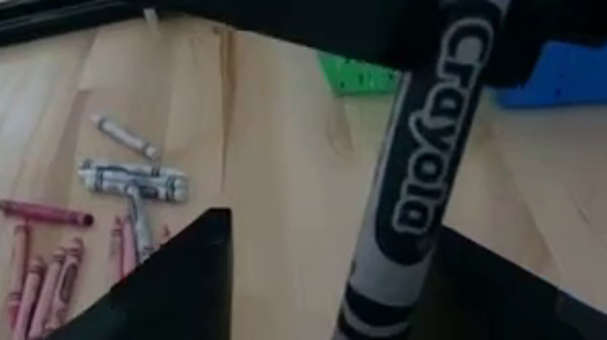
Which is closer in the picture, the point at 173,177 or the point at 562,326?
the point at 562,326

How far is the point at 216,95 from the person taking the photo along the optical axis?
1.753ft

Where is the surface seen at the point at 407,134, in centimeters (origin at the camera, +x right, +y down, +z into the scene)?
(1.0, -0.4, 6.8)

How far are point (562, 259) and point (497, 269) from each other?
0.301 metres

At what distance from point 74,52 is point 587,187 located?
47.4 cm

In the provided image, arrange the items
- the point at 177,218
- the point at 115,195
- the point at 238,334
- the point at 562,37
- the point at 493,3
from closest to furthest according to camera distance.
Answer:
the point at 493,3 < the point at 562,37 < the point at 238,334 < the point at 177,218 < the point at 115,195

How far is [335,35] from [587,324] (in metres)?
0.040

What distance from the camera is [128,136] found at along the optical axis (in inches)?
19.99

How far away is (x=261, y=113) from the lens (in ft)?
1.653

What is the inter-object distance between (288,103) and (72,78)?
22.4cm

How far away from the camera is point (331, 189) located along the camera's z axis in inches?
16.93

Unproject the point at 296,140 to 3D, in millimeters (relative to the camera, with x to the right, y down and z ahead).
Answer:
(-6, -22, 473)

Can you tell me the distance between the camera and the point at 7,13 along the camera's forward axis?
69.3cm

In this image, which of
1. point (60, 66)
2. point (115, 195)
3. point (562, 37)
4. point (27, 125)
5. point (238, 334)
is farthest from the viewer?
point (60, 66)

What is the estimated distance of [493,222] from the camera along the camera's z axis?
387 mm

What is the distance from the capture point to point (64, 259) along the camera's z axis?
0.420 meters

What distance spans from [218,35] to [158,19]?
87mm

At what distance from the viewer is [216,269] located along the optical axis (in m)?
0.084

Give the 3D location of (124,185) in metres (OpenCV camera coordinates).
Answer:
(-0.126, 0.011, 0.461)

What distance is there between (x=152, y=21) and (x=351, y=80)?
259 mm

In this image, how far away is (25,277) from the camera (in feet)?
1.381

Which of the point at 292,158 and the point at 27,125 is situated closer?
the point at 292,158

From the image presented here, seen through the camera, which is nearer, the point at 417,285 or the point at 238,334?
the point at 417,285
